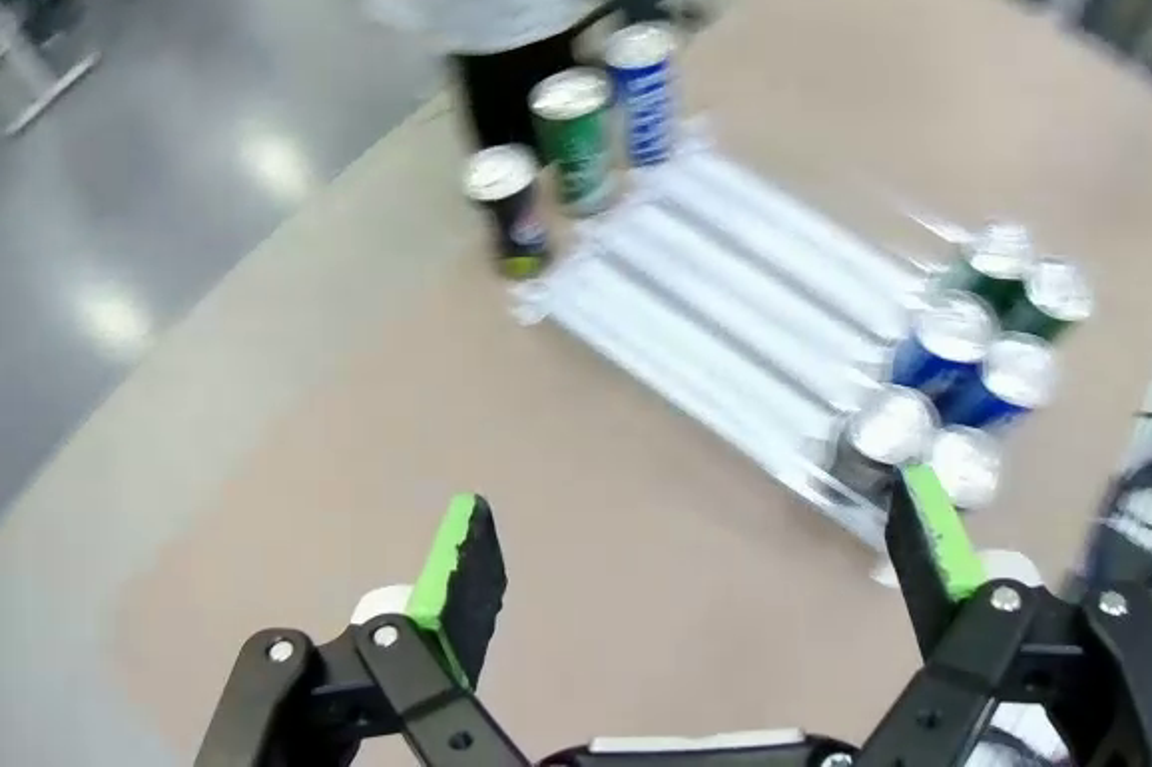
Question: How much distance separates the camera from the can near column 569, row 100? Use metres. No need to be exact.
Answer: 0.54 m

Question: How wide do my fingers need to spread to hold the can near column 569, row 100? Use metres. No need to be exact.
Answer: 0.06 m

